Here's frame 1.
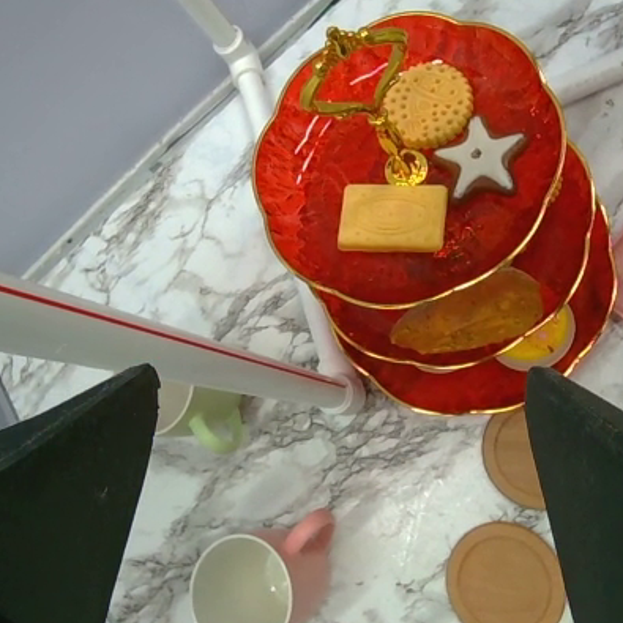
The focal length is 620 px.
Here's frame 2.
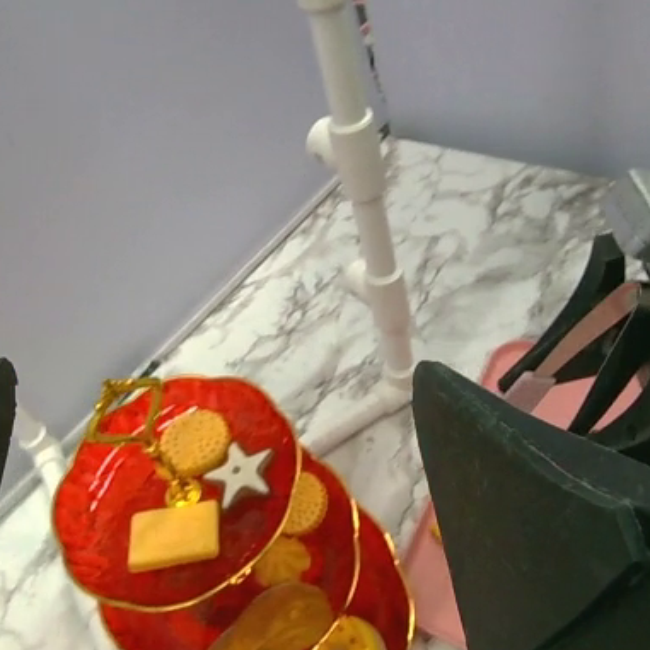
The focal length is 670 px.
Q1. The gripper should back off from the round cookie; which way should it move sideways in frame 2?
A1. right

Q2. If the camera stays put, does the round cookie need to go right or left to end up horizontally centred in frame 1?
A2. left

